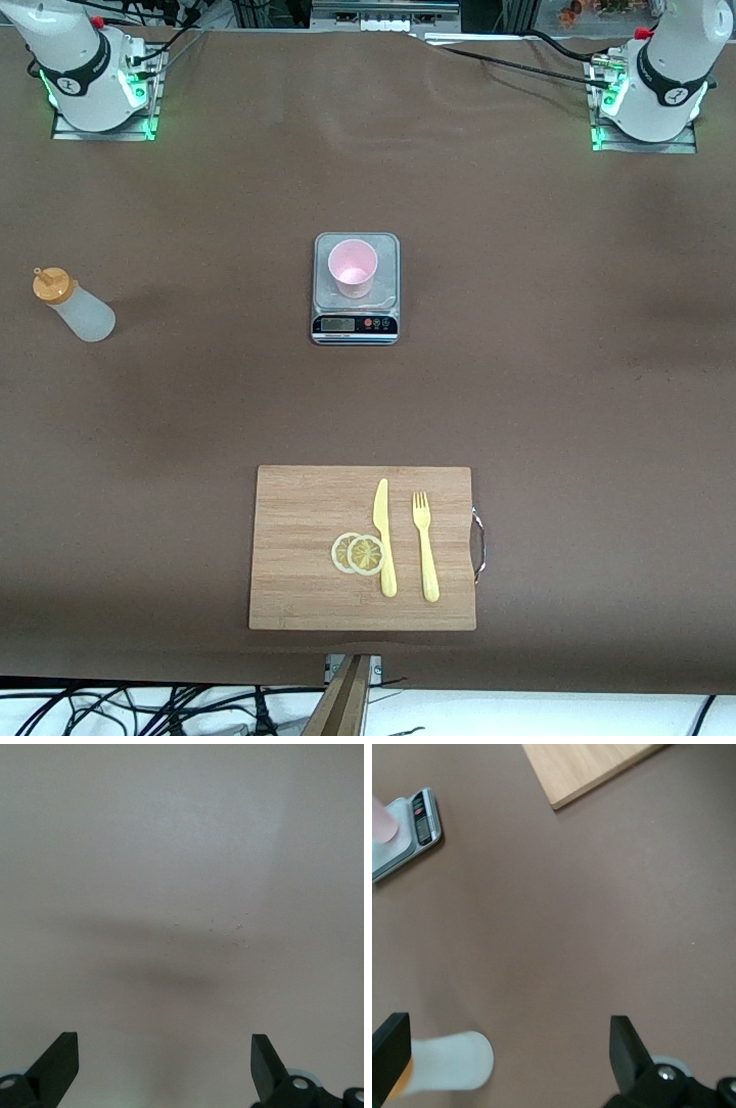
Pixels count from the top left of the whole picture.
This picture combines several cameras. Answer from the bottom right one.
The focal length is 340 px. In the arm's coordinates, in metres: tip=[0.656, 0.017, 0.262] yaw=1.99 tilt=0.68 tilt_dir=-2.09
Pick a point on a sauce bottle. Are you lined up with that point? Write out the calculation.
Sauce bottle: pixel (449, 1062)
Where the gripper would land if lowered vertically: (626, 1034)
Gap right in the picture ≈ -0.184 m
Gap up in the picture ≈ -0.025 m
Picture right, in the arm's axes = (cos(yaw), sin(yaw)) = (cos(1.99), sin(1.99)) = (-0.407, 0.913)
Picture up, in the arm's axes = (-sin(yaw), cos(yaw)) = (-0.913, -0.407)
Move = gap right × picture right + gap up × picture up = -0.184 × (-0.407, 0.913) + (-0.025) × (-0.913, -0.407) = (0.098, -0.158) m
Target = tip + move = (0.656, 0.017) + (0.098, -0.158) = (0.754, -0.141) m
Distance to move = √(0.098² + (-0.158)²) = 0.186 m
Lined up (within 0.02 m)? 0.186 ≥ 0.02, so no
